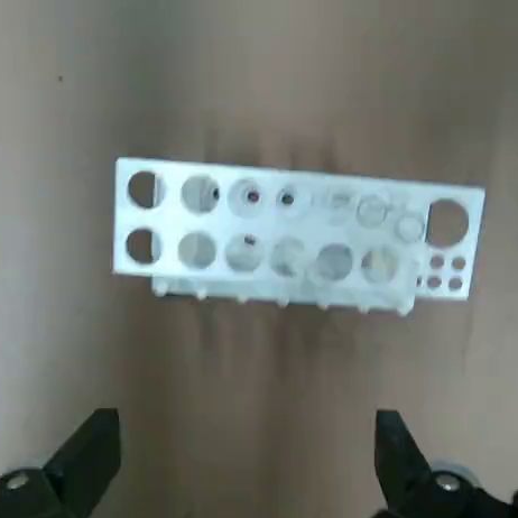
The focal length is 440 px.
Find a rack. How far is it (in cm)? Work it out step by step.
Location: (294, 234)
Opposite edges: (114, 223), (476, 253)
Apparent size = √((476 - 114)² + (253 - 223)²) = 363 px
Real size ≈ 22.2 cm
Distance = focal length × real size / apparent size = 440 × 22.2 / 363 = 26.9 cm
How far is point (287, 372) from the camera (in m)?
0.381
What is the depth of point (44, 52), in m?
0.334
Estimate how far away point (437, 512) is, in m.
0.086
